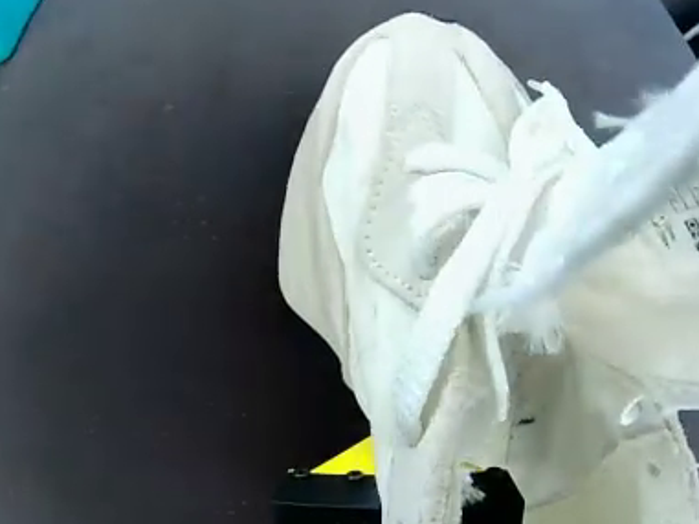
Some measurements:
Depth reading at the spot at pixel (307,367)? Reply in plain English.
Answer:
The estimated depth of the spot at pixel (307,367) from the camera is 15.3 cm.
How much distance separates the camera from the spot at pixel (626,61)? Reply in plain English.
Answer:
The depth at the spot at pixel (626,61) is 22.7 cm.
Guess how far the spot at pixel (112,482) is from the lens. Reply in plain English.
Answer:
The estimated depth of the spot at pixel (112,482) from the camera is 13.0 cm.
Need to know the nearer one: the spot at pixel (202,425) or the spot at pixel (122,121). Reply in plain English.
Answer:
The nearer to the camera, of the spot at pixel (202,425) and the spot at pixel (122,121), is the spot at pixel (202,425).
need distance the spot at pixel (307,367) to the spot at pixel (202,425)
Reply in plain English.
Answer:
Taking depth into account, the spot at pixel (307,367) and the spot at pixel (202,425) are 5.2 cm apart.
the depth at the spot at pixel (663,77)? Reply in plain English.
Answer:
The camera is separated from the spot at pixel (663,77) by 23.3 cm.
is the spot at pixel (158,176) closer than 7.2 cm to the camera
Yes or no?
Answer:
No.
